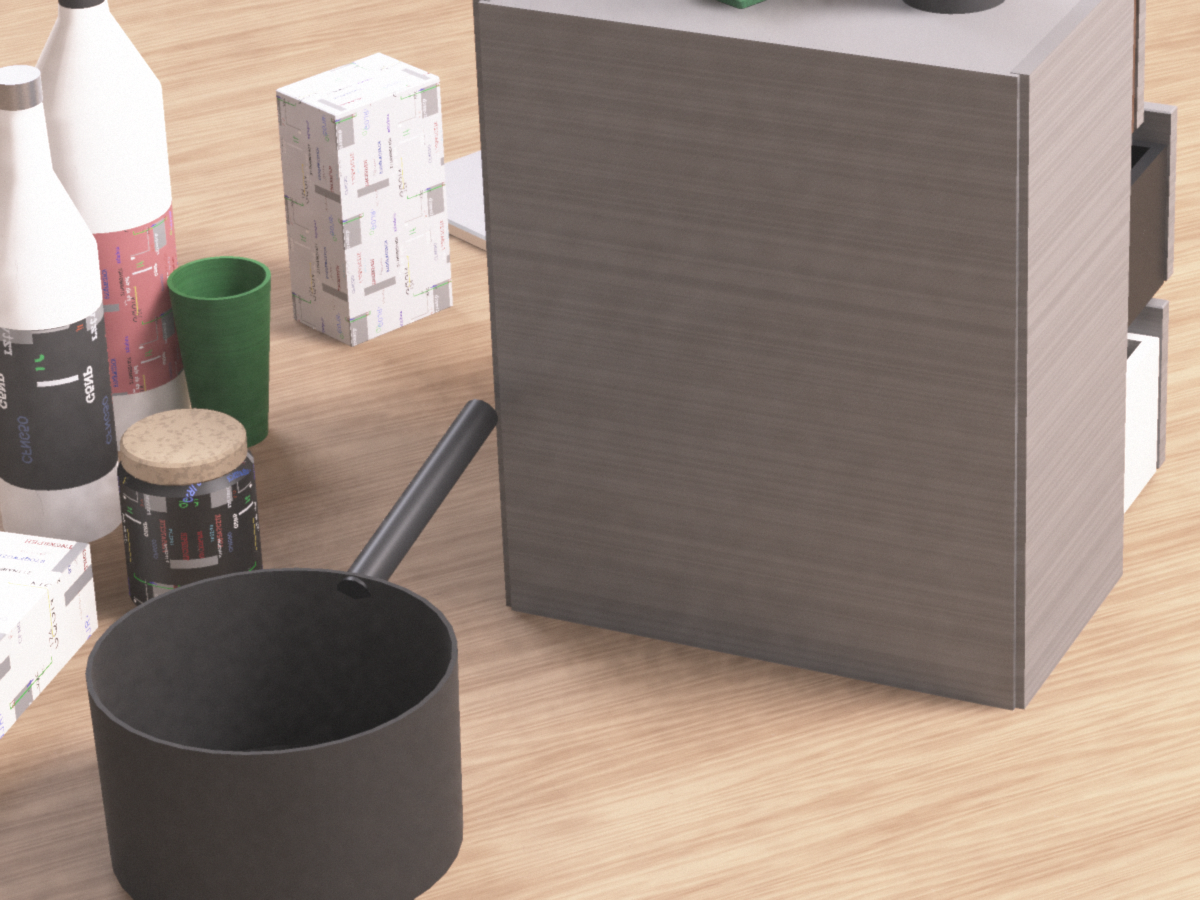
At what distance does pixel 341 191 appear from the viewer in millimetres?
2846

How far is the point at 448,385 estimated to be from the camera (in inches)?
111.88

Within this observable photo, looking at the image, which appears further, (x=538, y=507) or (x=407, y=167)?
(x=407, y=167)

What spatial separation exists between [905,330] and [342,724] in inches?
15.31

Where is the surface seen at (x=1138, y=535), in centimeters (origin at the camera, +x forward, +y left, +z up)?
(262.1, -33.0, -5.2)

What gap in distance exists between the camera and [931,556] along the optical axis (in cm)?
241.9

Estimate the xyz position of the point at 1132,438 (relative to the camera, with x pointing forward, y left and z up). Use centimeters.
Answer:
(261.3, -32.5, 0.7)

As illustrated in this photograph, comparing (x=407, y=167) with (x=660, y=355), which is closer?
(x=660, y=355)

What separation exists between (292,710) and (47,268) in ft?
1.114

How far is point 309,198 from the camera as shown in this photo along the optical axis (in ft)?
9.438

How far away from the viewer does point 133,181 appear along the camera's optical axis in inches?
106.18

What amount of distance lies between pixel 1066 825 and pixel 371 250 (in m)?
0.765

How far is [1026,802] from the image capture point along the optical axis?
2354mm

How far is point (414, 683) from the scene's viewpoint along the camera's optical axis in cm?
237.8

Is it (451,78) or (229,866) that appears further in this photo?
(451,78)

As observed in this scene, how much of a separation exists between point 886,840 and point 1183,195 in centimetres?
88.3

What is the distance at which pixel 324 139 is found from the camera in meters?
2.840
